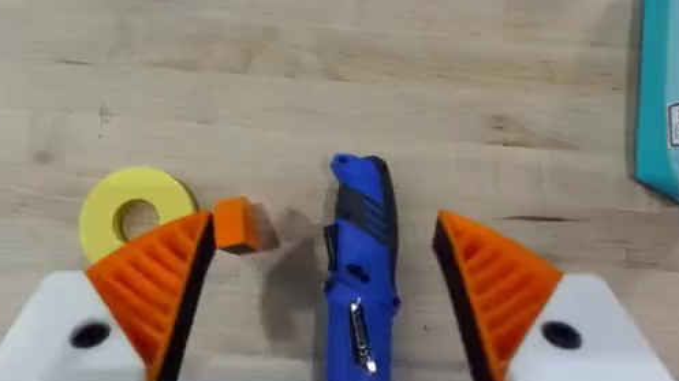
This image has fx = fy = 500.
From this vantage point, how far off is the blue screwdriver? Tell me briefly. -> 35.1cm.
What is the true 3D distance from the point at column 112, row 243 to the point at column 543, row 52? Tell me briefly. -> I get 38.5cm.
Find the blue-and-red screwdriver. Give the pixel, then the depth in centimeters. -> No blue-and-red screwdriver in view, so I can't say.
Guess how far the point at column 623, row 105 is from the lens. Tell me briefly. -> It's roughly 43.0cm from the lens.
